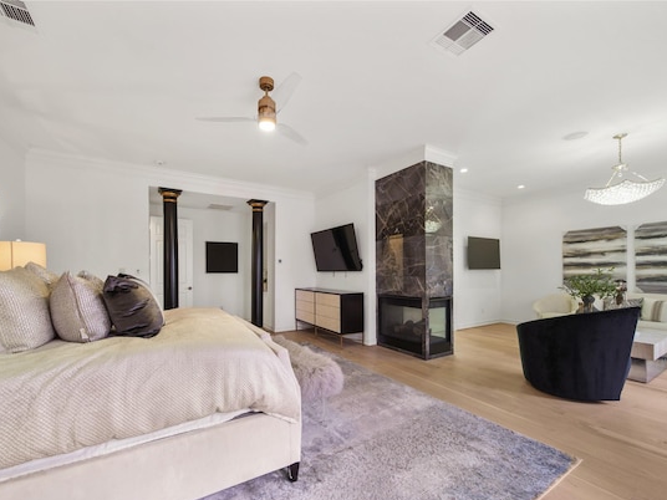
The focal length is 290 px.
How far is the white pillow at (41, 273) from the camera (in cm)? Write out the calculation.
Edge pixels: (29, 261), (54, 283)
Real span ≈ 20.9 cm
Apparent span = sqrt((54 - 29)^2 + (283 - 261)^2) = 33 px
Depth = focal length * real span / apparent span = 290 * 20.9 / 33 = 183.7 cm
